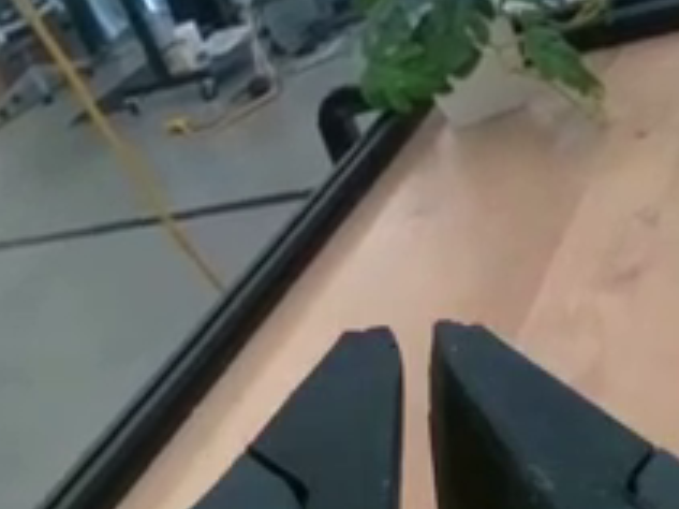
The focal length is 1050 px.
Of the point at (x=423, y=211) and the point at (x=641, y=484), the more remote from the camera is the point at (x=423, y=211).
The estimated depth of the point at (x=397, y=207) from the camera is 0.636 metres.
From the lens, the point at (x=233, y=426) is about 0.491 metres away.
From the viewpoint of this photo, the point at (x=555, y=146) is 0.621 metres away.
The real-world distance between the point at (x=641, y=484) and the point at (x=313, y=500) is approximately 0.022 metres.
